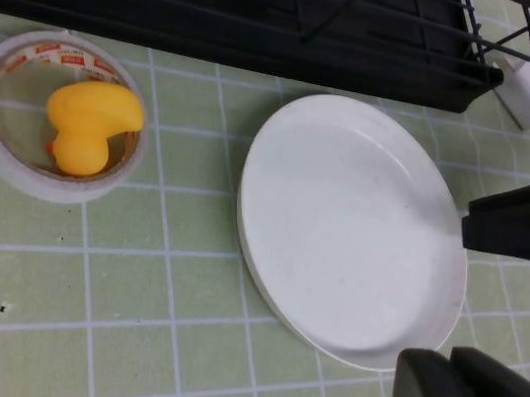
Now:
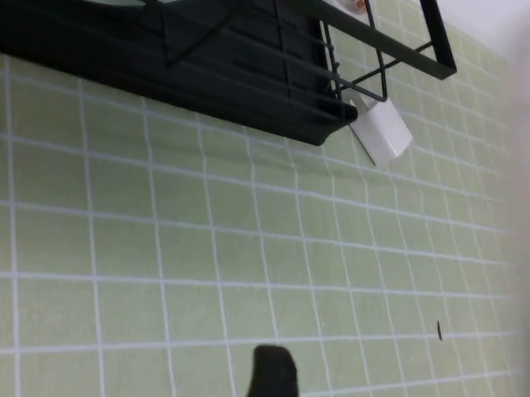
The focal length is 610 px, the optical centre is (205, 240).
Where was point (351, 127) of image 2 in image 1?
[495, 91]
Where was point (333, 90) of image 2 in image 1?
[475, 53]
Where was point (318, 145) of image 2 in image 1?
[460, 112]
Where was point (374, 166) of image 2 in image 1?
[521, 131]
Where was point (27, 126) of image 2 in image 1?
[172, 113]
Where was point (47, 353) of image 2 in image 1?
[199, 325]
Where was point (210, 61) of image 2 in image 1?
[344, 34]
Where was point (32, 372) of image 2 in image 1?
[187, 342]
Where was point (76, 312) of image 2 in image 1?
[223, 287]
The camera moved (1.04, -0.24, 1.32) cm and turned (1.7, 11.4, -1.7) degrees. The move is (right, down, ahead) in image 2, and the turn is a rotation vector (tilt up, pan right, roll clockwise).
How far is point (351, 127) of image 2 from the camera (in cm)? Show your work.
In image 1: (495, 91)
Lens distortion: small
Corrected for the turn = (495, 91) rotated by (-1.7, -11.4, 1.7) degrees = (360, 126)
Disparity in x = 360 - 351 = 9 px, too small to triangulate
Estimated depth ≈ 61.4 cm
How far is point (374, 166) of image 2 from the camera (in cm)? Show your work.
In image 1: (521, 131)
Lens distortion: small
Corrected for the turn = (521, 131) rotated by (-1.7, -11.4, 1.7) degrees = (381, 164)
Disparity in x = 381 - 374 = 7 px, too small to triangulate
Estimated depth ≈ 62.5 cm
